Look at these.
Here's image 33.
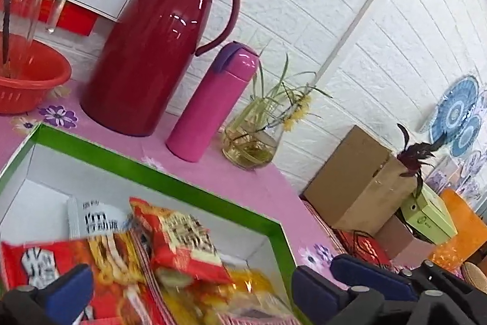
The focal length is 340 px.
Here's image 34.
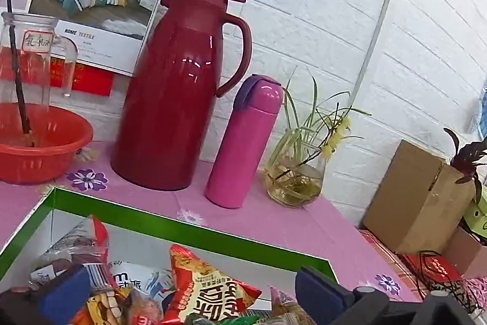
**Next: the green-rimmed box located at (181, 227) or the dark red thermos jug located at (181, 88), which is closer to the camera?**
The green-rimmed box.

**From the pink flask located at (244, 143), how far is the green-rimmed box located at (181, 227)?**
8.2 inches.

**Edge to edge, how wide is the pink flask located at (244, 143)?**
2.4 inches.

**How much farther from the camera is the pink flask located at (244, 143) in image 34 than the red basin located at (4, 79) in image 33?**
5.8 inches.

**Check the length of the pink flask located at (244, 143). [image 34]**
8.0 inches.

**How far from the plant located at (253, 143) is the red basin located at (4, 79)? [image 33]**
16.8 inches.

